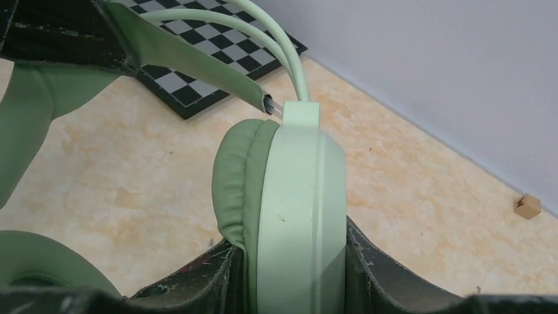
In Hebrew reading order, which of the padded ear cup at <12, 258> or the green strap at <164, 51> would be read first? Format: JSON
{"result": "the green strap"}

Would the padded ear cup at <12, 258> have to shift right in the image to move horizontally toward the green strap at <164, 51>? Format: JSON
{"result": "yes"}

